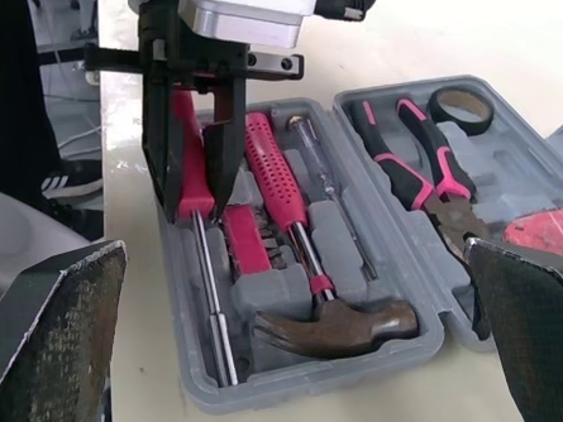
Input: Find the distance between the hammer and the camera. (in millimeters) Number only. If it isn't there, say 'N/A'.
Output: 294
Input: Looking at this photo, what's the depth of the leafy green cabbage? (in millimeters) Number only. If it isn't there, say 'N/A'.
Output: N/A
Input: So how far away from us is point (x=63, y=326) in this picture? (in millimeters) Number only.
Output: 69
Input: distance camera point (x=295, y=340)
(in millimeters) Number only.
Output: 231
Input: Locate a black tape roll and estimate the distance from the camera (millimeters). If it isn't there, say 'N/A'.
Output: (x=458, y=109), 358 millimetres
